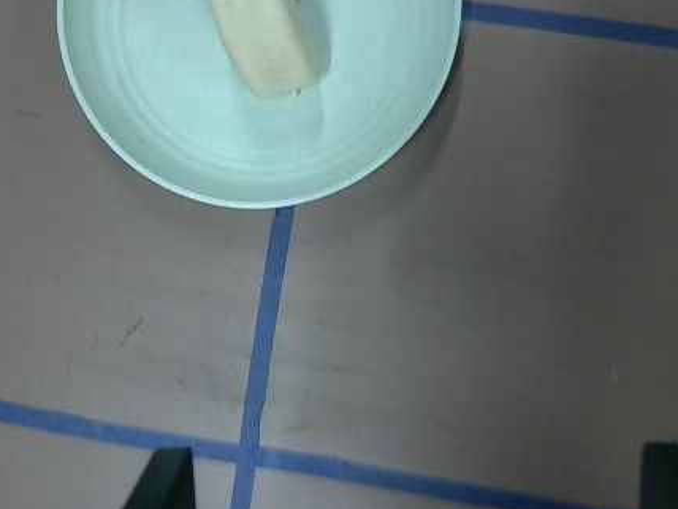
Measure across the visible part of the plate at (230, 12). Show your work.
Physical size: about 19.9 cm
Endpoints: (57, 12), (460, 12)
Size in pixels = 460 - 57 = 403 px
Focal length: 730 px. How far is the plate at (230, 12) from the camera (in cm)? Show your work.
Depth = focal length * physical size / size in pixels = 730 * 19.9 / 403 = 36.0 cm
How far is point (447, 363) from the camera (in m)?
0.371
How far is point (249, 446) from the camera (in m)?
0.376
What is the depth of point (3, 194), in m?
0.390
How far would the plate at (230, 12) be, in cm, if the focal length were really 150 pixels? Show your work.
Depth = focal length * physical size / size in pixels = 150 * 19.9 / 403 = 7.4 cm
